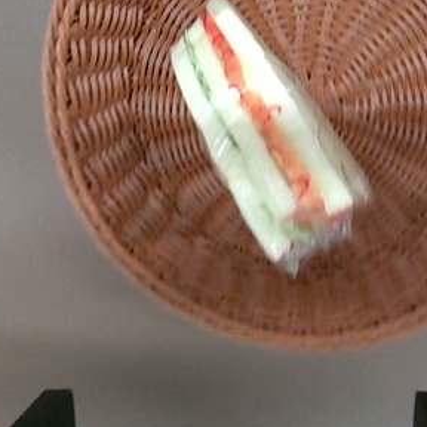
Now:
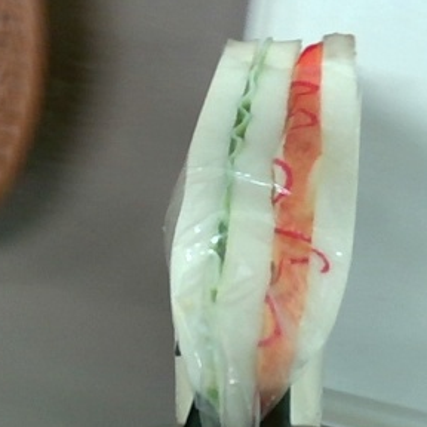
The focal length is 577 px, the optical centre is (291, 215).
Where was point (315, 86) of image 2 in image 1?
out of view
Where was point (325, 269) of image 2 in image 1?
out of view
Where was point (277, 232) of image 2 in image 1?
out of view
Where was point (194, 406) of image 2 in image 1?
on the gripper
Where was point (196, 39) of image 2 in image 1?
out of view
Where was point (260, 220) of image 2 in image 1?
out of view
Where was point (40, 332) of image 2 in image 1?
out of view
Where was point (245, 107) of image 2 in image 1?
out of view
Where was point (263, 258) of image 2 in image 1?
out of view
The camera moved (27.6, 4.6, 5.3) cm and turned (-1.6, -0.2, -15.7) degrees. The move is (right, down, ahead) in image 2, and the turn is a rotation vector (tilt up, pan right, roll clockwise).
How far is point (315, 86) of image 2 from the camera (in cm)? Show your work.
Same point in image 1: out of view, so can't triangulate
Depth ≈ 17.2 cm
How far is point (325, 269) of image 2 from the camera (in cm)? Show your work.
Same point in image 1: out of view, so can't triangulate
Depth ≈ 14.6 cm
